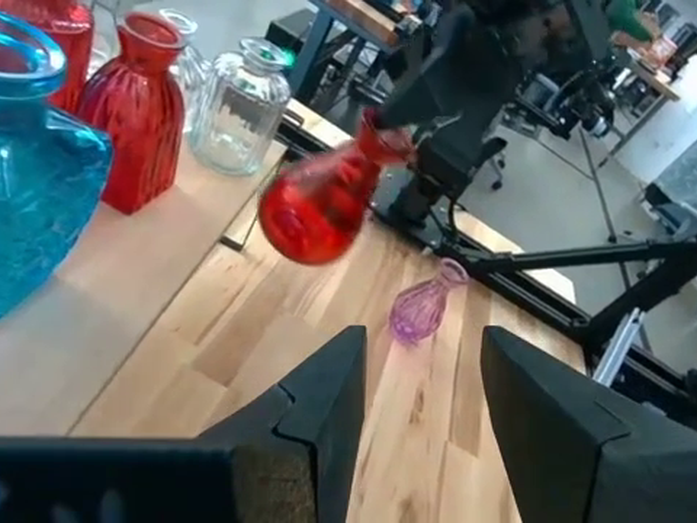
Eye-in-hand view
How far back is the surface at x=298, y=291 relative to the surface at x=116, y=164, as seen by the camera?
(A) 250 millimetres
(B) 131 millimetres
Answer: A
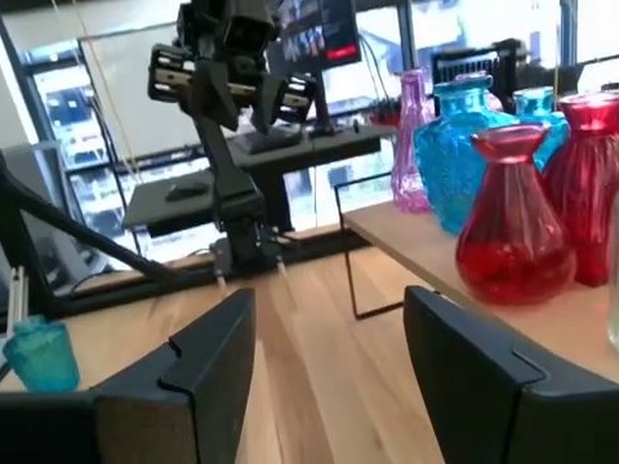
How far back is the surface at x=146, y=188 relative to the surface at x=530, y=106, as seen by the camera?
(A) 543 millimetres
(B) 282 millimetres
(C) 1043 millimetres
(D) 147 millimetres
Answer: C
